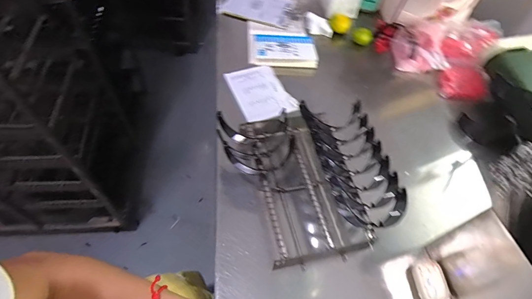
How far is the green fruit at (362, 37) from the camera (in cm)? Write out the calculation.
Edges: (351, 36), (373, 36)
Real span: about 6.5 cm
Span in pixels = 373 - 351 = 22 px
Focal length: about 320 px
Distance from the camera = focal length * real span / span in pixels = 320 * 6.5 / 22 = 94.5 cm
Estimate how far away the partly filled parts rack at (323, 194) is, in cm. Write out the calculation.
Edges: (302, 100), (364, 248)
Real span: about 32.9 cm
Span in pixels = sqrt((364 - 302)^2 + (248 - 100)^2) = 160 px
Distance from the camera = focal length * real span / span in pixels = 320 * 32.9 / 160 = 65.8 cm
